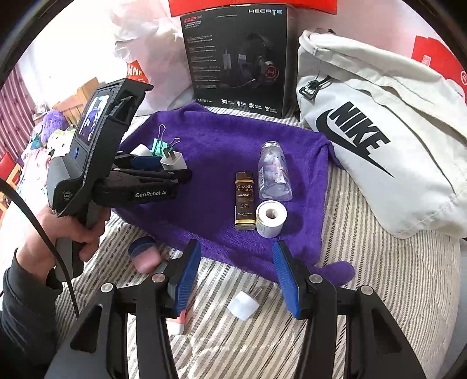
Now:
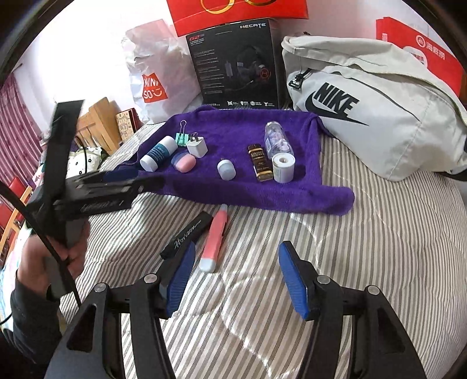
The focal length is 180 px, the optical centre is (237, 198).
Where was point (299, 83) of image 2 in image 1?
[313, 92]
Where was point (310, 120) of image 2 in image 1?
[319, 147]
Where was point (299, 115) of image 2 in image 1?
[307, 134]
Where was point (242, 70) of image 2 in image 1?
[244, 65]
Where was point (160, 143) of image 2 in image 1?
[133, 153]
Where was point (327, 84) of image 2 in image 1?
[351, 105]
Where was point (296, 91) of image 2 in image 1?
[307, 101]
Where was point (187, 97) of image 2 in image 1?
[176, 88]
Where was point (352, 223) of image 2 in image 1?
hidden
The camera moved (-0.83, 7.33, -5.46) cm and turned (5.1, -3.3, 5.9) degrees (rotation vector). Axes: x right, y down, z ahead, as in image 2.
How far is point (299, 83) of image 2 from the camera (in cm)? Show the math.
In image 1: (313, 92)
Lens distortion: too large to triangulate
Depth ≈ 29.4 cm
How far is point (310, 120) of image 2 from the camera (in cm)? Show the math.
In image 1: (319, 147)
Lens distortion: too large to triangulate
Depth ≈ 27.5 cm
